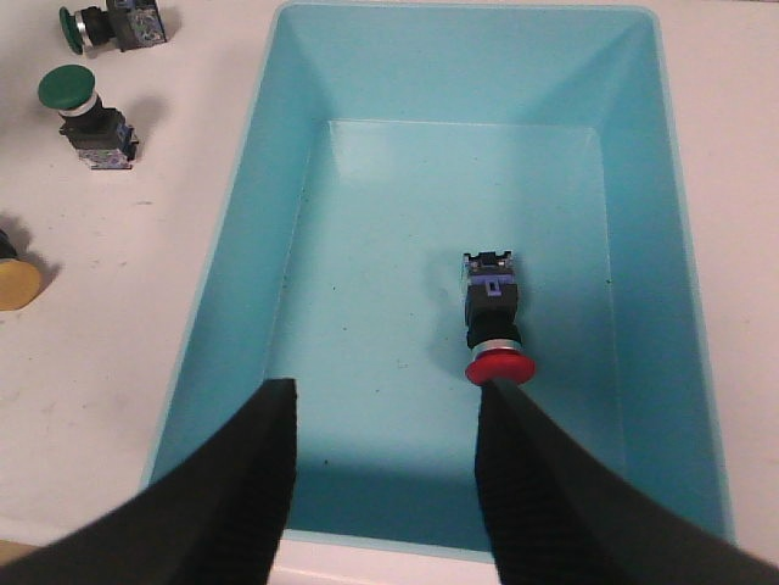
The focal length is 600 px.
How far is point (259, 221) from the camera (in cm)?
36.0
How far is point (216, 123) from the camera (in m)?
0.48
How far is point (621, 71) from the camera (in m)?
0.39
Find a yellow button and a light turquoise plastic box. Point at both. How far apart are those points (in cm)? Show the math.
Yellow button: at (20, 277), depth ≈ 40.0 cm
Light turquoise plastic box: at (420, 134), depth ≈ 45.6 cm
Gap in the image plane ≈ 28.9 cm
Depth gap = 45.6 - 40.0 = 5.6 cm
Straight-line distance = √(gap in the image plane² + depth gap²) = √(28.9² + 5.6²) = 29.4 cm
